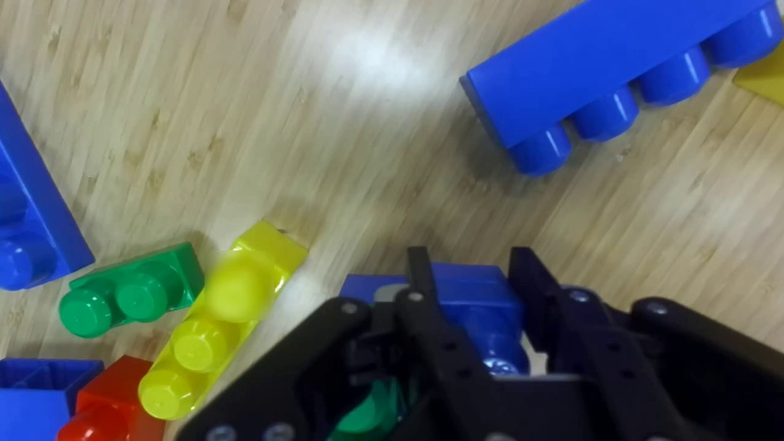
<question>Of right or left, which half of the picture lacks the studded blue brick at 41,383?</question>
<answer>right</answer>
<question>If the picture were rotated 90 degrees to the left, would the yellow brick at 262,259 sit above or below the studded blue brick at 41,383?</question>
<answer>above</answer>
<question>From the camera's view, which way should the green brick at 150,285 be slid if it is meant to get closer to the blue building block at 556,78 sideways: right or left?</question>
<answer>right</answer>
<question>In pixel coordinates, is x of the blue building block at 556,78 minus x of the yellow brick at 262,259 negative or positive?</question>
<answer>positive</answer>
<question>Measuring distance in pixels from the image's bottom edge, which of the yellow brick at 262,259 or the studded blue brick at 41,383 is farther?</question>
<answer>the yellow brick</answer>
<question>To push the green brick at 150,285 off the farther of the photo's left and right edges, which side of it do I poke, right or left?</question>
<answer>left</answer>
